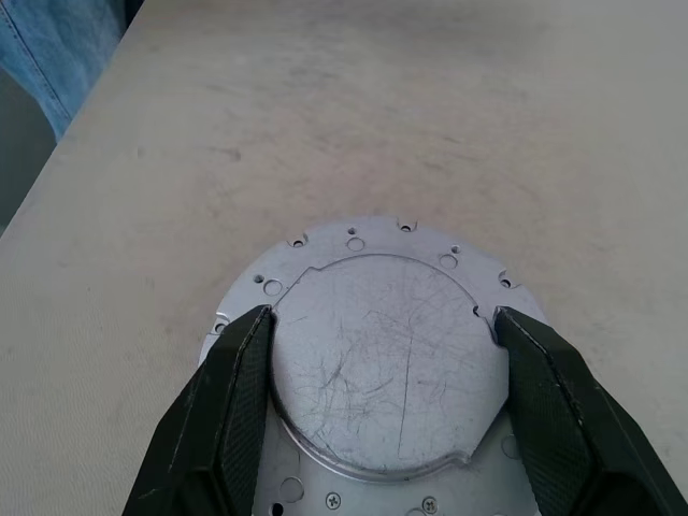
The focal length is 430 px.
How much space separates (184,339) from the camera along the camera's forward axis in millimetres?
130

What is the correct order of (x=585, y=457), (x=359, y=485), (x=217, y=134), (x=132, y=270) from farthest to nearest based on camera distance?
(x=217, y=134) > (x=132, y=270) > (x=359, y=485) > (x=585, y=457)

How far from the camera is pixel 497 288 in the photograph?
110 mm

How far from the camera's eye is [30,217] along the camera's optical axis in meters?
0.160

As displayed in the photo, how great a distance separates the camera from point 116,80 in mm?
216

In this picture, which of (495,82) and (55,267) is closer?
(55,267)

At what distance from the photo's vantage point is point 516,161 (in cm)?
18.6

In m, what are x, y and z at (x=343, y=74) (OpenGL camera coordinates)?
(0.002, 0.096, -0.221)

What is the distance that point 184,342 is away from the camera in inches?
5.10

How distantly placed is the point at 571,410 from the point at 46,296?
150 millimetres

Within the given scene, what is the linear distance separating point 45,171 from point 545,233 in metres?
0.204

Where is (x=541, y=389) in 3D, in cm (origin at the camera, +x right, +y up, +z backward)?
(3.8, -2.5, -7.9)

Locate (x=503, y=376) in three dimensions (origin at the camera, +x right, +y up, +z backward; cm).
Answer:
(3.7, -2.6, -9.4)

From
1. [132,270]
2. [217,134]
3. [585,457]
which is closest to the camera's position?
[585,457]

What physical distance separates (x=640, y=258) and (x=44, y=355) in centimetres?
20.2

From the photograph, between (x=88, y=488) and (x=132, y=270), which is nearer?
(x=88, y=488)

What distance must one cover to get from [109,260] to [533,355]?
13.5cm

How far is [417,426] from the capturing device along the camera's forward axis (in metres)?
0.088

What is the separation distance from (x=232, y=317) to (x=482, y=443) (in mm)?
65

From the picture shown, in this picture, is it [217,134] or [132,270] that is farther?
[217,134]

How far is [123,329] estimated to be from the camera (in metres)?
0.130

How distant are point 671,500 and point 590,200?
0.452 ft

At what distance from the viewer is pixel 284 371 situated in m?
0.096
